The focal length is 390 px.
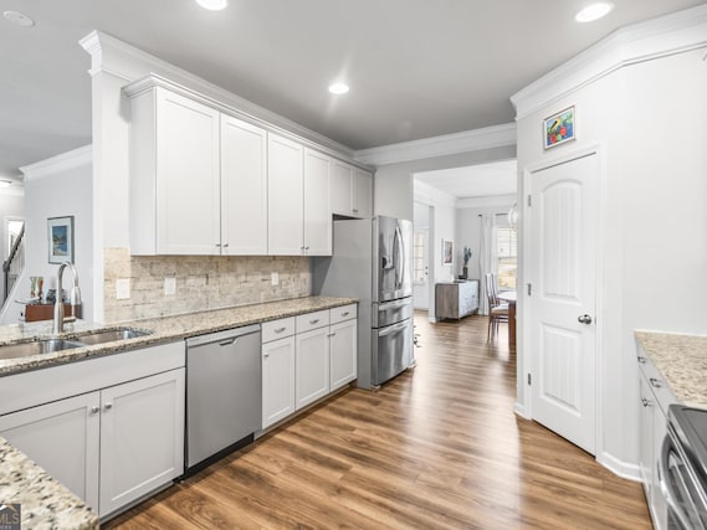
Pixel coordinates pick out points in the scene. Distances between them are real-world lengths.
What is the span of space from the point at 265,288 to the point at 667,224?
298 cm

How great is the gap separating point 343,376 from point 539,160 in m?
2.49

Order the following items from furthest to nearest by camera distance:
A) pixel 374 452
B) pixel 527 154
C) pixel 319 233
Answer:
pixel 319 233 > pixel 527 154 > pixel 374 452

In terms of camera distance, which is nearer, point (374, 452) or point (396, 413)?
point (374, 452)

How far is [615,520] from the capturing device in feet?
6.54

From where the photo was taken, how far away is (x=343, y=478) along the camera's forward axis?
2337 mm

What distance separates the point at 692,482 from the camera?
1085mm

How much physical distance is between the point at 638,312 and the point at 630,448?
2.67 feet

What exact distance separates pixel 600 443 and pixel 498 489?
81 centimetres

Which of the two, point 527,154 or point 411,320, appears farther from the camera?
point 411,320

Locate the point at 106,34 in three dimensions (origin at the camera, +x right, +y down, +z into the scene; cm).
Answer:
(-149, -140, 232)

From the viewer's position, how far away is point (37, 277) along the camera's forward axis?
5.46m

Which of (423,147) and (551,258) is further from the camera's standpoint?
(423,147)

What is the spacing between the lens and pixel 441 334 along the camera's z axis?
21.9 feet

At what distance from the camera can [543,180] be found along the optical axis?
3.02 metres

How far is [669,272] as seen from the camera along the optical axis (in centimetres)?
232

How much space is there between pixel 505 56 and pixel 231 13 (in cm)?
178

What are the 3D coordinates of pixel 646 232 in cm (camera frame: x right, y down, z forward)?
(172, -19, 238)

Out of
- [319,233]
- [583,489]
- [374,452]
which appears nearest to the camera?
[583,489]

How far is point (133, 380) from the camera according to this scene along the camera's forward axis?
195 centimetres

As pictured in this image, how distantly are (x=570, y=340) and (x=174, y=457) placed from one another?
8.70 ft

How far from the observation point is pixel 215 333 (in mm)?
2409

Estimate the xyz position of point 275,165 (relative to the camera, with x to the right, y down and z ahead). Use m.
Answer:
(-0.67, -0.84, 3.31)
